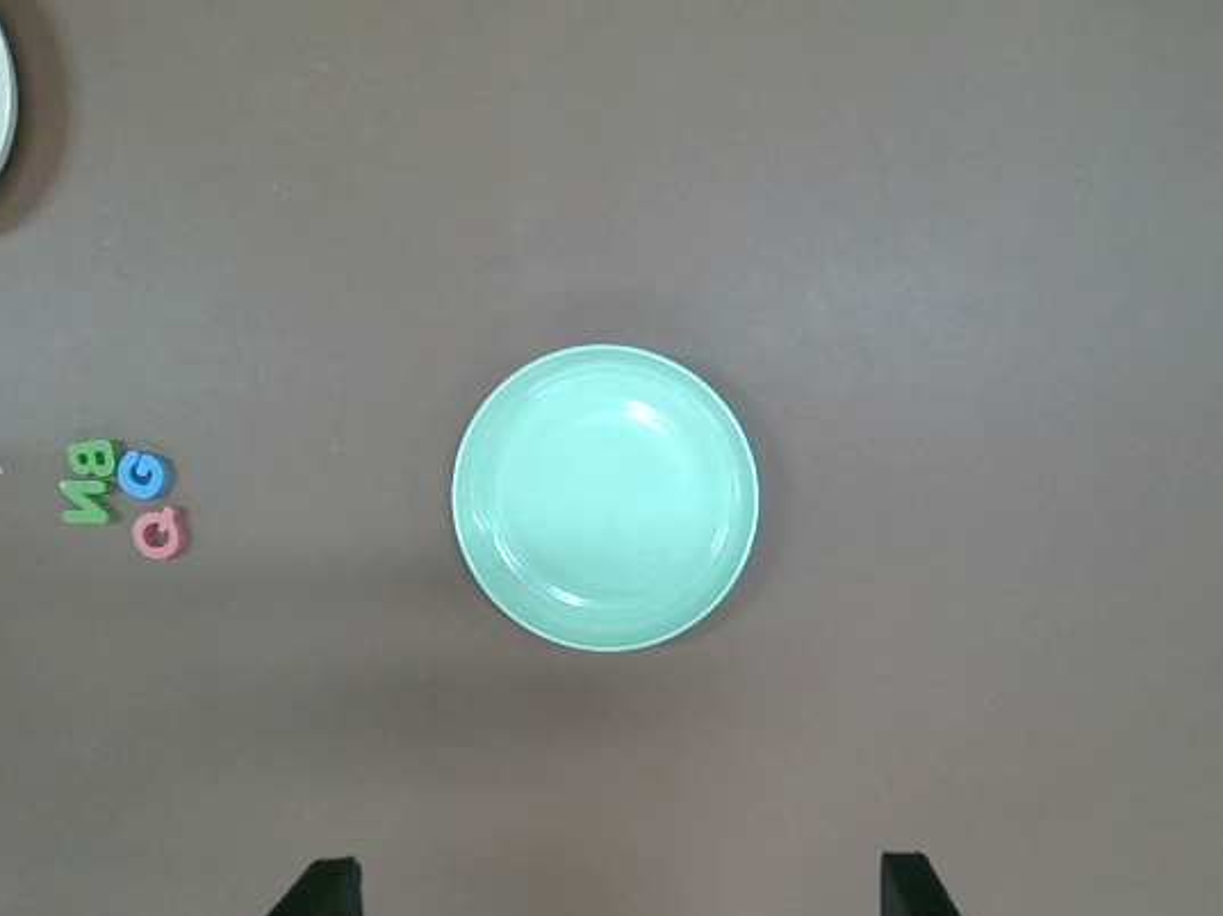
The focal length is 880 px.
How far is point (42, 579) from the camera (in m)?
0.615
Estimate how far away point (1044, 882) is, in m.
0.620
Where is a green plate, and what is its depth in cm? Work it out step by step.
Location: (602, 500)
Endpoints: (452, 497), (759, 497)
Span in the image = 759 - 452 = 307 px
Physical span ≈ 19.9 cm
Distance from the camera = focal length · physical span / span in the image = 880 · 19.9 / 307 = 57.0 cm
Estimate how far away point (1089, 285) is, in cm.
56.1
